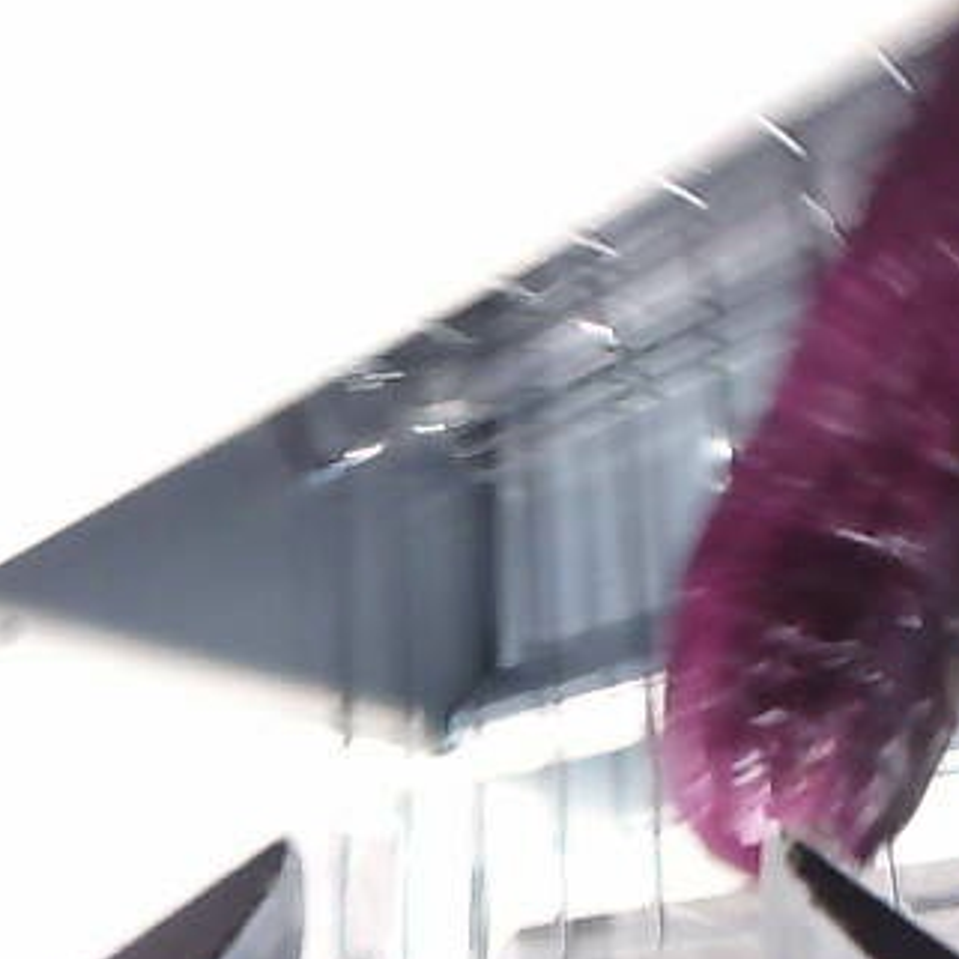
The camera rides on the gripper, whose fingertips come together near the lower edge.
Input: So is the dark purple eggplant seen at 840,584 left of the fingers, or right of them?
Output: Right
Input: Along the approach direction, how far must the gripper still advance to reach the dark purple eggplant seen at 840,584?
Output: 2.5 inches
